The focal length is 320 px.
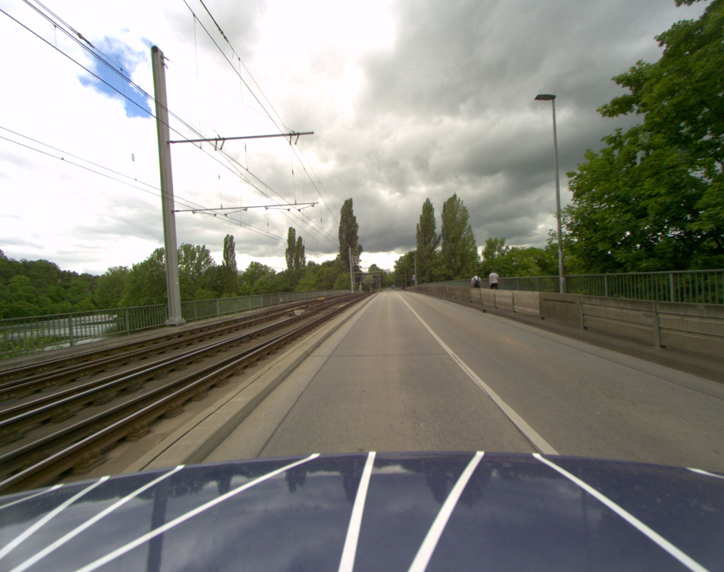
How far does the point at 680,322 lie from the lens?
4.80m

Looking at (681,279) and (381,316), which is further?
(381,316)

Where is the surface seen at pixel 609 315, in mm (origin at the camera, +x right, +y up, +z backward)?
(5104, -614, -6360)

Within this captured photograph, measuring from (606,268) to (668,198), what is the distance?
4885 millimetres

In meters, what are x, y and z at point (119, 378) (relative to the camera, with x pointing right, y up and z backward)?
(-5.02, -1.94, -6.79)

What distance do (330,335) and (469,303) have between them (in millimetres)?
9940

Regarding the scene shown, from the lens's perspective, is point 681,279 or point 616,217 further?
point 616,217

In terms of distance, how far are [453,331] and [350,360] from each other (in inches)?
155

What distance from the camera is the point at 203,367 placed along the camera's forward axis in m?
7.29

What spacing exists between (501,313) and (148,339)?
1298cm

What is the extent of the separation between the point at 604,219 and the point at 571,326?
4602 millimetres

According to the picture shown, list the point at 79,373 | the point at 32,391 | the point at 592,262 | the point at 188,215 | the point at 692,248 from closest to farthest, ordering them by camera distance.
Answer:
the point at 32,391 < the point at 79,373 < the point at 692,248 < the point at 592,262 < the point at 188,215

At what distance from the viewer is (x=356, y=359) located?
699 cm

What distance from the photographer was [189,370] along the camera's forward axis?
709cm

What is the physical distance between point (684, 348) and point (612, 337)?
1.65 m

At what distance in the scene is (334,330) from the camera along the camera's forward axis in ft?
34.9

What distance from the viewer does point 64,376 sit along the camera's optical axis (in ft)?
23.4

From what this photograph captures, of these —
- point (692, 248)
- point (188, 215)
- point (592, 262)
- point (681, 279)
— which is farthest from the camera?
point (188, 215)

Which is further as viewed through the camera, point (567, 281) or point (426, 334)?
point (567, 281)

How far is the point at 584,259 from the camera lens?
12017 mm

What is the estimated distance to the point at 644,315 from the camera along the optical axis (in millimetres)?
5485

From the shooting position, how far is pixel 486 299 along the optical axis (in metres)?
14.7

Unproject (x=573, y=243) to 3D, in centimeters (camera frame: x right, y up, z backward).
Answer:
(820, 165, -1208)
